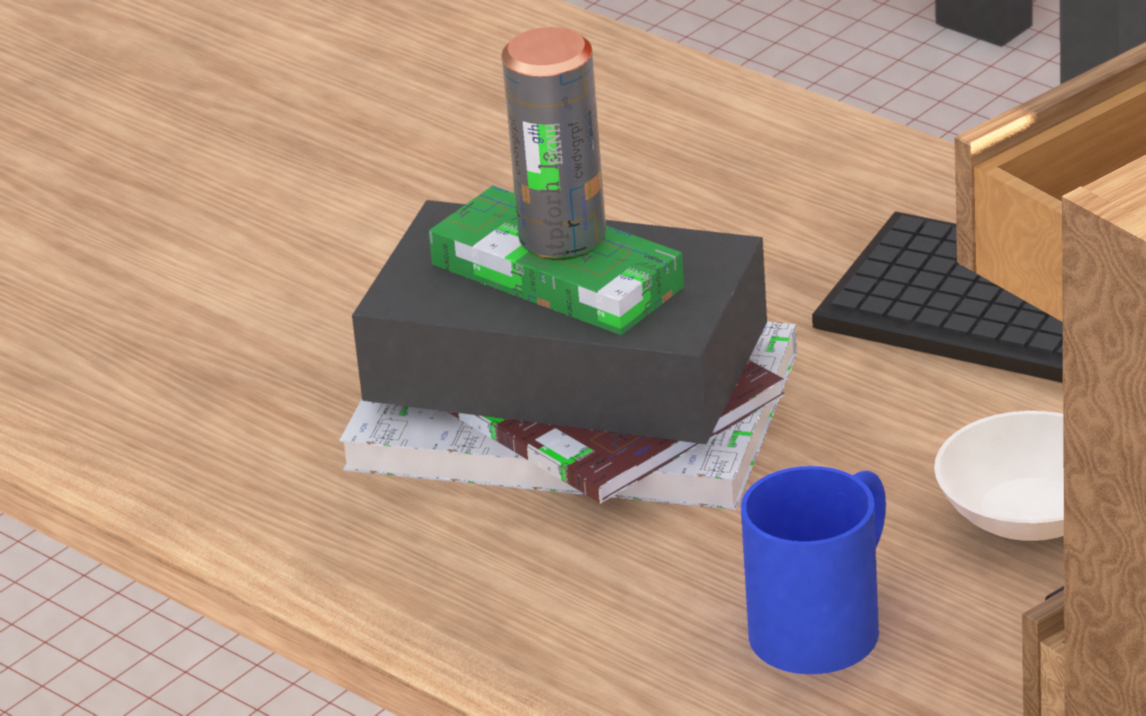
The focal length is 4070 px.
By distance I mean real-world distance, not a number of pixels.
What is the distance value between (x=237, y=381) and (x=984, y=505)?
0.49m

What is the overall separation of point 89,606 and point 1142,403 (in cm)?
199.6

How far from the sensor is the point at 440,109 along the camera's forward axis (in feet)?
9.30

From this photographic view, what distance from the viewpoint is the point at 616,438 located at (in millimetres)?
2430

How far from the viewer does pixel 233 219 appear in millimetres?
2735

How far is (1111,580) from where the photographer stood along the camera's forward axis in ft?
6.76

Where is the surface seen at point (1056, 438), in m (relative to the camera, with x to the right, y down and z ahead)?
(0.287, 0.048, 2.420)

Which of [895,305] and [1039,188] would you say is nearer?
[1039,188]

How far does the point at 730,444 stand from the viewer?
2.44 m

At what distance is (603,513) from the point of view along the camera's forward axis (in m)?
2.43

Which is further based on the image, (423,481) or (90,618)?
(90,618)

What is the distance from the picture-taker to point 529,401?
2441mm

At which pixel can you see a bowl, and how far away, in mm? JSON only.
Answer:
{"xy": [1007, 473], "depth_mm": 2420}

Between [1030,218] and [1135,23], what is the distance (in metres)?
1.80

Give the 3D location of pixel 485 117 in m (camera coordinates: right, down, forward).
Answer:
(-0.060, -0.167, 2.823)

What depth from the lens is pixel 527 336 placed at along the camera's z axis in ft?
7.92

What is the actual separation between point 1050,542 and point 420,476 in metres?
0.39

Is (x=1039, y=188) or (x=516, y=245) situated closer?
(x=1039, y=188)
